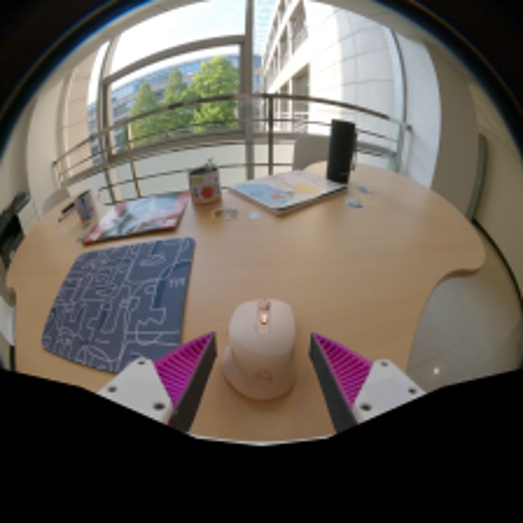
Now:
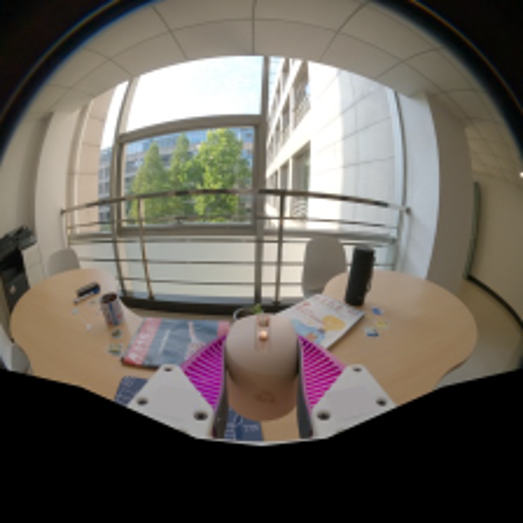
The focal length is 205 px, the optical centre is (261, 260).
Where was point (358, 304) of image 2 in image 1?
[342, 181]
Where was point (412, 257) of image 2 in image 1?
[413, 174]
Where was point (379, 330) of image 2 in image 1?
[363, 203]
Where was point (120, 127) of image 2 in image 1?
[103, 72]
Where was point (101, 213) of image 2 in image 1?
[91, 148]
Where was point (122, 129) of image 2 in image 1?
[106, 73]
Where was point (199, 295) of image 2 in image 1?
hidden
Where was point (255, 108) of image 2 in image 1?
[240, 29]
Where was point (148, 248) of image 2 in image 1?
[138, 166]
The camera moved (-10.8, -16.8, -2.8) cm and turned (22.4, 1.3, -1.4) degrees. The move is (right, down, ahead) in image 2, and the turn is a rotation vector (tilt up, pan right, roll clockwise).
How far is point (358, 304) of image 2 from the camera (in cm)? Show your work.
Match in image 1: (342, 181)
Lens distortion: too large to triangulate
Depth by eye ≈ 68.4 cm
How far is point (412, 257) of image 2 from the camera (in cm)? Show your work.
Match in image 1: (413, 174)
Lens distortion: too large to triangulate
Depth by eye ≈ 171.9 cm
